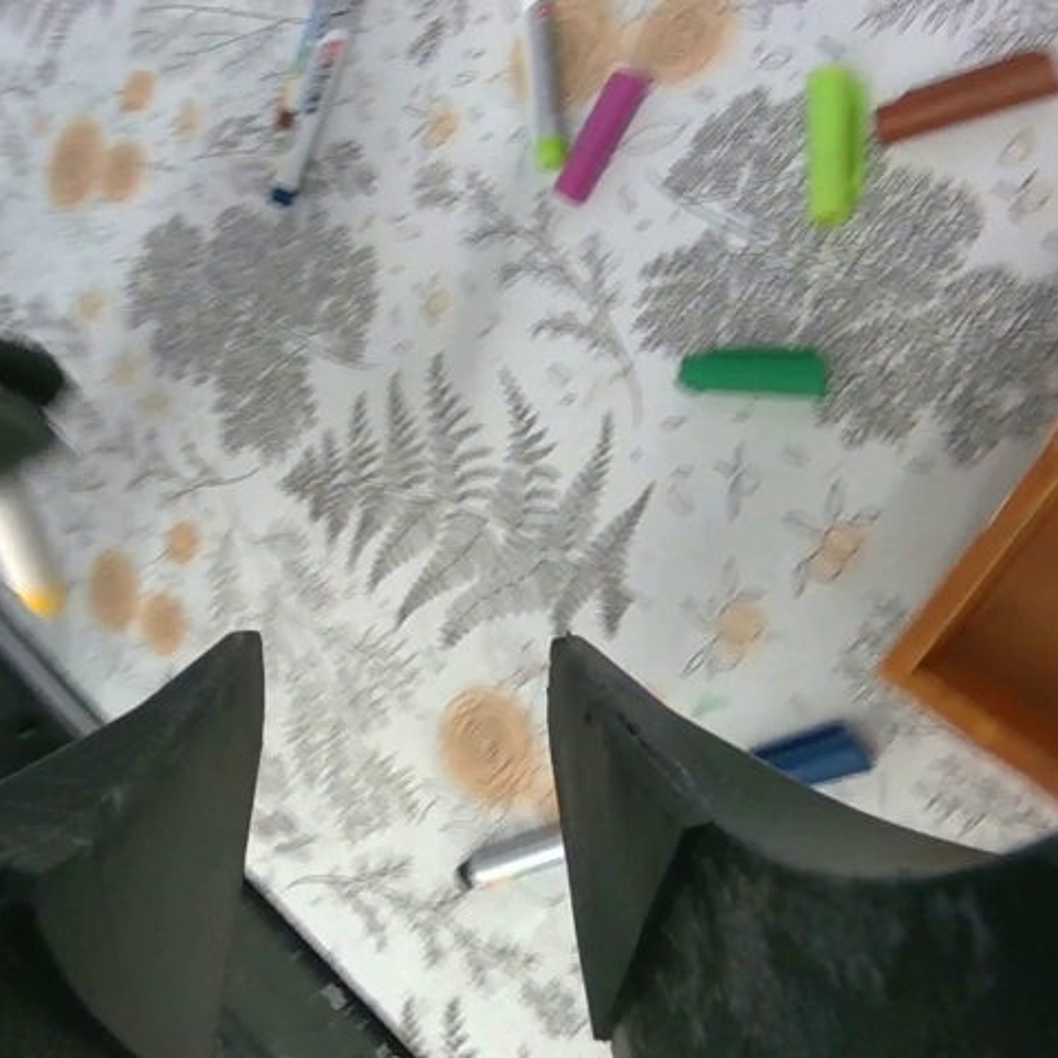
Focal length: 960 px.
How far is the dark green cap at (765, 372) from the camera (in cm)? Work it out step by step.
Physical size: about 4.1 cm
Edges: (679, 372), (827, 372)
Apparent size = 827 - 679 = 148 px
Distance from the camera = focal length * physical size / apparent size = 960 * 4.1 / 148 = 26.6 cm
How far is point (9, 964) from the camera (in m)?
0.06
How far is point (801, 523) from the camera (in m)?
0.27
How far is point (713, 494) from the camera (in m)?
0.29
